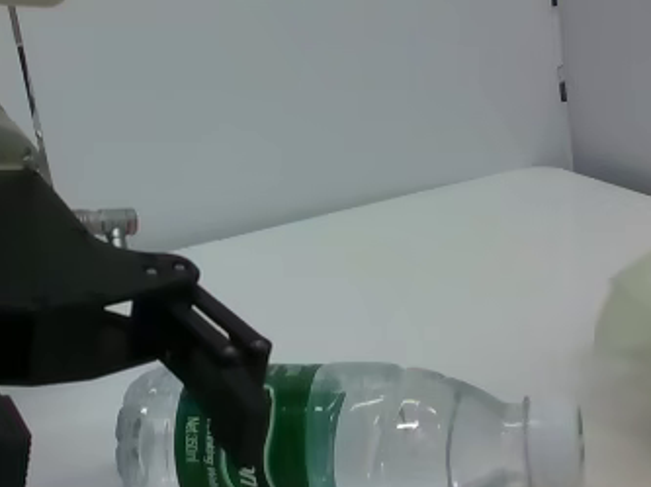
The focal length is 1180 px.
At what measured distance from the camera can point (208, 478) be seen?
459mm

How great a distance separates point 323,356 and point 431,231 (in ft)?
0.704

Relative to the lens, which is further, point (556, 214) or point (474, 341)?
point (556, 214)

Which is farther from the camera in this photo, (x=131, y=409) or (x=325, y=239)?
(x=325, y=239)

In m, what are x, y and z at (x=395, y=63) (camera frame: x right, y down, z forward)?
(0.053, -0.136, 0.898)

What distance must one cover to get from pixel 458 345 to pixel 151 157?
326 millimetres

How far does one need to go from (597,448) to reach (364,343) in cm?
17.3

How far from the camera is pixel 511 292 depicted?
2.283 feet

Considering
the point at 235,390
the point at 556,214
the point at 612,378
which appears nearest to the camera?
the point at 235,390

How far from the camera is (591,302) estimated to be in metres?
0.666

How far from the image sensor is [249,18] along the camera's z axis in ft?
2.804

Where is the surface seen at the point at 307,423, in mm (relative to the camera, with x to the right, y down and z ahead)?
(-7, 67, 449)

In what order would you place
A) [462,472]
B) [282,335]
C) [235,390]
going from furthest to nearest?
[282,335] > [462,472] > [235,390]

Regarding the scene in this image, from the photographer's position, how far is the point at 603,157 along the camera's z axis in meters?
0.913

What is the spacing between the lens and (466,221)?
2.752ft

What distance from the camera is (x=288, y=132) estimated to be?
0.888 metres

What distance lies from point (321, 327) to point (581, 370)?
0.161 meters

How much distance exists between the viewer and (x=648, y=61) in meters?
0.825

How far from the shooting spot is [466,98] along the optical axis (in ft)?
3.025

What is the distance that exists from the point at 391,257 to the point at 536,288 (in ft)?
0.390

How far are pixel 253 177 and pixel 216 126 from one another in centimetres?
5.0

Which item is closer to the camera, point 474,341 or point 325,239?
point 474,341

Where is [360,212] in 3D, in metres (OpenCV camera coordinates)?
(0.027, -0.024, 0.898)
